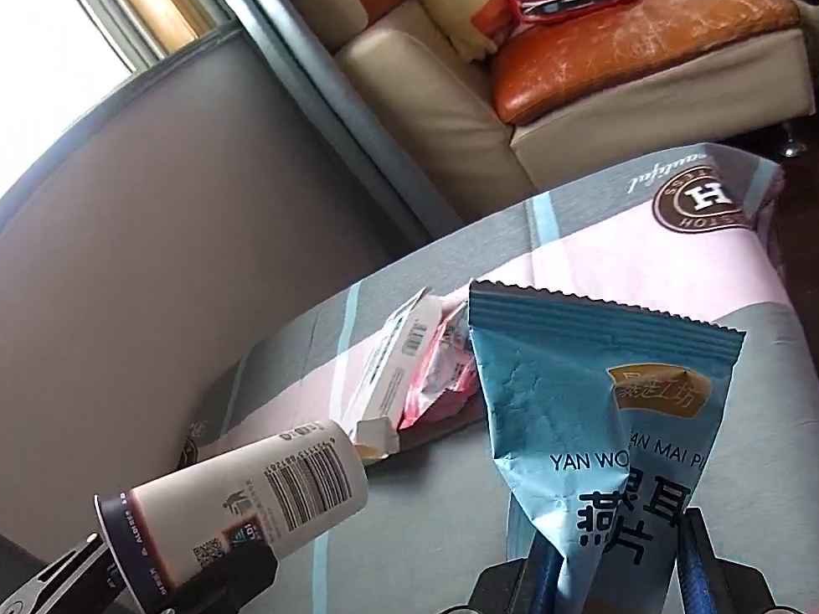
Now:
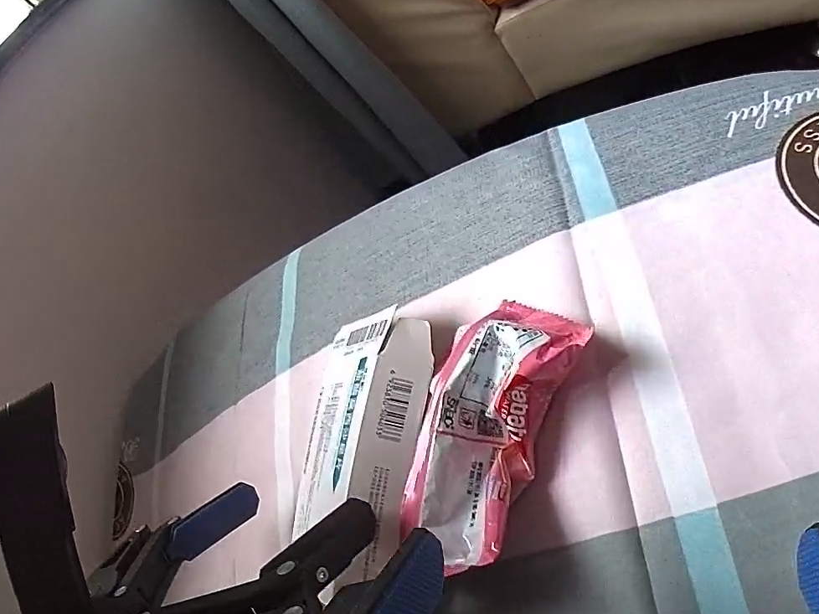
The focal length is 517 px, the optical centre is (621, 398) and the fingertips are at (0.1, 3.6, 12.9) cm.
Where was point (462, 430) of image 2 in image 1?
[454, 344]
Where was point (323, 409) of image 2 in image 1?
[371, 357]
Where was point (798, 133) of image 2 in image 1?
[669, 184]
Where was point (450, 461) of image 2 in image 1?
[445, 357]
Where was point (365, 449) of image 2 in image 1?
[392, 362]
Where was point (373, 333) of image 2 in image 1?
[408, 306]
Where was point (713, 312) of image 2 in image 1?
[603, 282]
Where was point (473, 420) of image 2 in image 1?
[461, 340]
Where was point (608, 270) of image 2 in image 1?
[549, 270]
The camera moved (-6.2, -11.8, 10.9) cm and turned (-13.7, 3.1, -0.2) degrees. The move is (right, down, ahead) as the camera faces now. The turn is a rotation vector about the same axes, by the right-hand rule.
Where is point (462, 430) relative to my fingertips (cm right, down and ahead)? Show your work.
In image 1: (454, 344)
Lens distortion: small
Without the rotation = (454, 344) rotated by (13.7, -3.1, 0.2) degrees = (412, 210)
Parallax in y = 210 − 430 = -220 px
Pixels from centre = 210 − 398 = -188 px
Depth = (focal length × move down − pixels from centre × move ahead) / parallax = (517 × (-11.8) − (-188) × 10.9) / (-220) = (-6100.6 − (-2049.2)) / (-220) = -4051.4 / (-220) = 18.4 cm
Right of the camera ≈ -5.9 cm
Down from the camera ≈ 1.2 cm
From the fingertips = (right, down, depth) − fingertips = (-5.9, 1.2, 18.4) − (0.1, 3.6, 12.9) = (-6.0, -2.4, 5.5) cm
Between the fingers? no
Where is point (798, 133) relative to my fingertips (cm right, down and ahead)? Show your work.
In image 1: (669, 184)
Lens distortion: too large to triangulate
Depth ≈ 20.1 cm
Right of the camera ≈ 8.0 cm
Down from the camera ≈ -11.9 cm
From the fingertips = (right, down, depth) − fingertips = (8.0, -11.9, 20.1) − (0.1, 3.6, 12.9) = (7.9, -15.5, 7.2) cm
Between the fingers? no
